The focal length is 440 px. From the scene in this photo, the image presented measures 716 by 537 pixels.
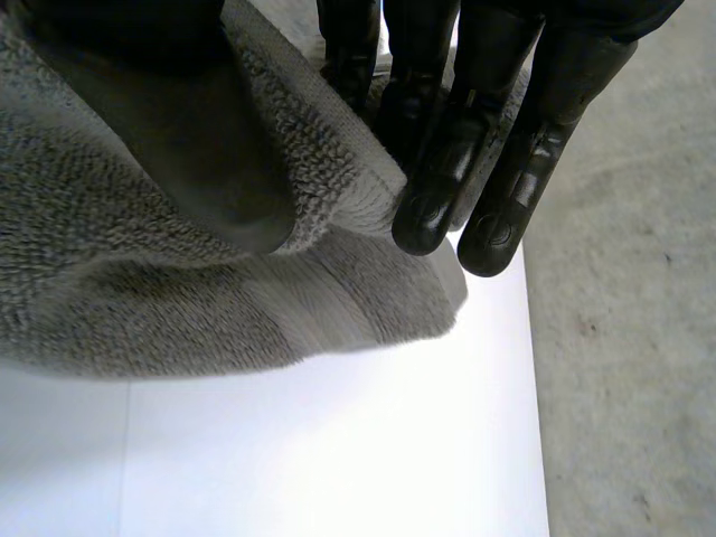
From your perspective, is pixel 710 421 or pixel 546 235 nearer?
pixel 710 421

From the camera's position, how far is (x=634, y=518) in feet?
1.659

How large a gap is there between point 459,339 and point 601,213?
0.916 ft

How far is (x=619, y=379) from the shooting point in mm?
534

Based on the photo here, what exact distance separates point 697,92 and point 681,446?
415 mm

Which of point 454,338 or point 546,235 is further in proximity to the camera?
point 546,235

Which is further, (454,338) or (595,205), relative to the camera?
(595,205)

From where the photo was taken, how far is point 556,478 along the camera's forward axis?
561 millimetres

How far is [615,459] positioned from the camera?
1.723ft

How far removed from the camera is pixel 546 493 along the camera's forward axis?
22.30 inches

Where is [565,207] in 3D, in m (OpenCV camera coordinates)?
(0.289, -0.079, 0.601)

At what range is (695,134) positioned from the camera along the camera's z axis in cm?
52.0

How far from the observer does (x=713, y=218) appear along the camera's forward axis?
49.8 centimetres

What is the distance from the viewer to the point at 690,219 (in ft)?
1.678

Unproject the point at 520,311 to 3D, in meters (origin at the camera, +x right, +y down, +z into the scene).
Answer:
(0.223, 0.063, 0.589)

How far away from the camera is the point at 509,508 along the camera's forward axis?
1.617 ft

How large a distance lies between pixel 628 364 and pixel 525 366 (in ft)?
0.387

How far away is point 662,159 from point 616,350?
242 mm

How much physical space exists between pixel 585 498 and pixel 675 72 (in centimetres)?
54.0

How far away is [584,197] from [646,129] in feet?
0.352

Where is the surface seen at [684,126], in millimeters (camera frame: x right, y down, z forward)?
(399, -167, 528)
